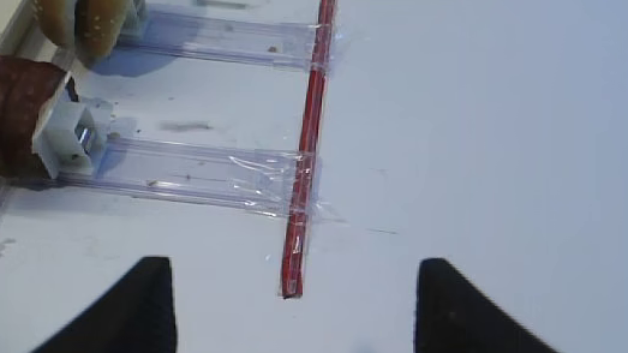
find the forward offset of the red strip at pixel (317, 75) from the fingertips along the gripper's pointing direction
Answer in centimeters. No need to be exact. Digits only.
27
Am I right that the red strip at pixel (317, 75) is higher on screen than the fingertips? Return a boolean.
true
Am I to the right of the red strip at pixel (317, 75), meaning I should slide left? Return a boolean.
false
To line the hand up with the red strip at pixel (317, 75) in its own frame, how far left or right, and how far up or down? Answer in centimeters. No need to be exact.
2 right and 3 down
